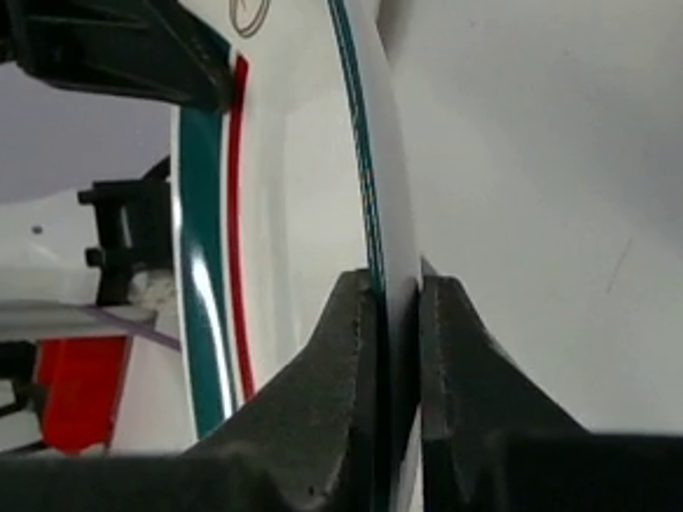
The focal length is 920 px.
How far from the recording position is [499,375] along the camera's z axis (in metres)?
0.10

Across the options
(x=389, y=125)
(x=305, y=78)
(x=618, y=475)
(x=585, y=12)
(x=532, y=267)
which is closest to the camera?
(x=618, y=475)

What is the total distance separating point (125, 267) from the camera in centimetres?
62.4

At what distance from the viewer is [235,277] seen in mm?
287

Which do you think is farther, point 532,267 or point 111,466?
point 532,267

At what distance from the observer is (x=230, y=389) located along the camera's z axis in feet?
0.96

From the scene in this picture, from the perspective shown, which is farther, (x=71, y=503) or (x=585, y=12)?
(x=585, y=12)

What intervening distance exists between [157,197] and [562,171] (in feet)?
0.98

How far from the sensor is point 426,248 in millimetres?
578

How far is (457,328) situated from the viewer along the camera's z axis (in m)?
0.12

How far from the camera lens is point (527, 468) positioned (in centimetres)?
3.8

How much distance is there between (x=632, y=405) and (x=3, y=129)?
0.67 m

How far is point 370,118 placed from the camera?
5.61 inches

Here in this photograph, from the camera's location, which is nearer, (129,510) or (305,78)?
(129,510)

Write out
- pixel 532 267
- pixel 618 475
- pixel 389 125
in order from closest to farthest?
pixel 618 475 < pixel 389 125 < pixel 532 267

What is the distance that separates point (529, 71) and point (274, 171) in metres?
0.27

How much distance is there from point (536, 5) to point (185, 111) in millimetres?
254

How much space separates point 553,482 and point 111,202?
621 mm

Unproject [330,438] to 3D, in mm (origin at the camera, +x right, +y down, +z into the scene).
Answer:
(-1, 16, 84)

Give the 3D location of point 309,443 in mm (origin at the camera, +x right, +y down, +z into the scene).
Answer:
(-3, 16, 83)

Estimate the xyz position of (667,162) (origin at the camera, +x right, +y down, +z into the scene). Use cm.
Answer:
(14.7, -4.2, 40.5)

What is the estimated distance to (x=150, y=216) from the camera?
0.64m

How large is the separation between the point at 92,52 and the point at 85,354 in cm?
85.1
